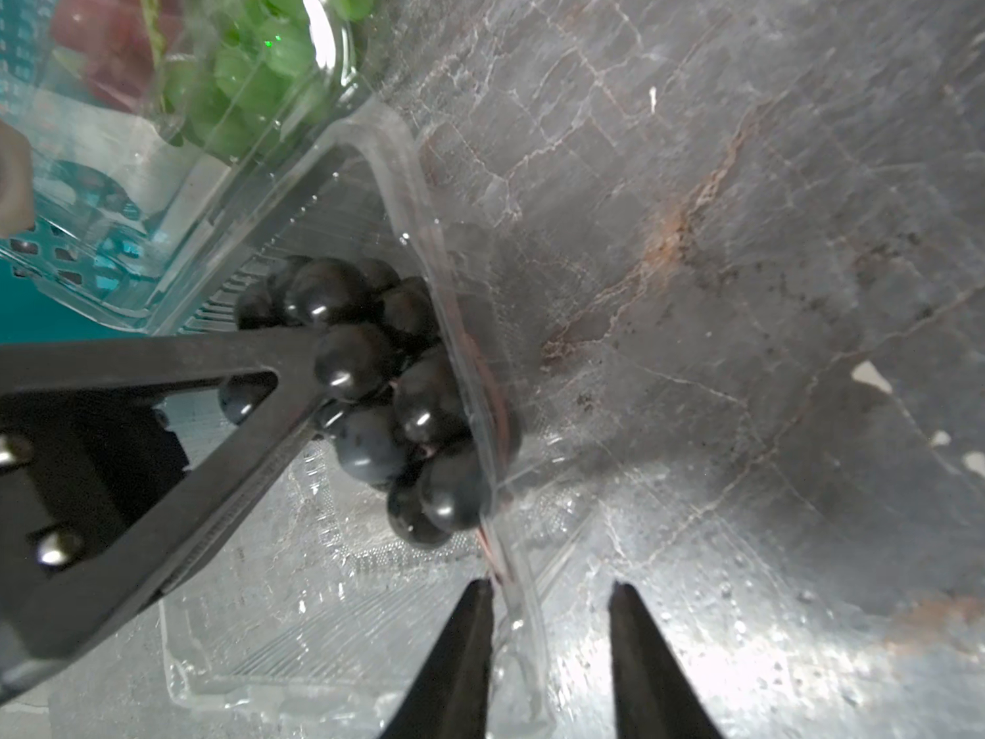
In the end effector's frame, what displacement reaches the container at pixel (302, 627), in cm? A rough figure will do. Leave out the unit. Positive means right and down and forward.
(-13, 13, 8)
